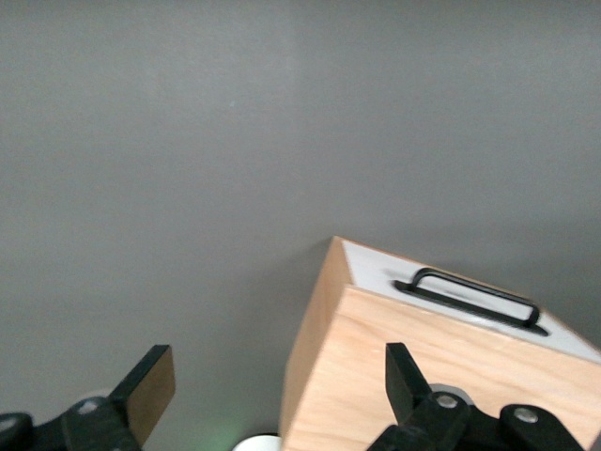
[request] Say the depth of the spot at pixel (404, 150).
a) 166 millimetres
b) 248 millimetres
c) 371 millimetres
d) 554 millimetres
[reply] d
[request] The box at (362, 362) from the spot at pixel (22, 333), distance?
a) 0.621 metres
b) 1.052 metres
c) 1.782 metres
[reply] a
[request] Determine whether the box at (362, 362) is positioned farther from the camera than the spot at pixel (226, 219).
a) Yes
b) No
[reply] b
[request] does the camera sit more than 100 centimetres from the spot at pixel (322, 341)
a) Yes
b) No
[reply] b
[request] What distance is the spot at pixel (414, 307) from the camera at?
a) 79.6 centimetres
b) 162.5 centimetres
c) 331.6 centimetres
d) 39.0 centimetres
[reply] d
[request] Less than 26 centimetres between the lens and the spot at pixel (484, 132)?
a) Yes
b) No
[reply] b
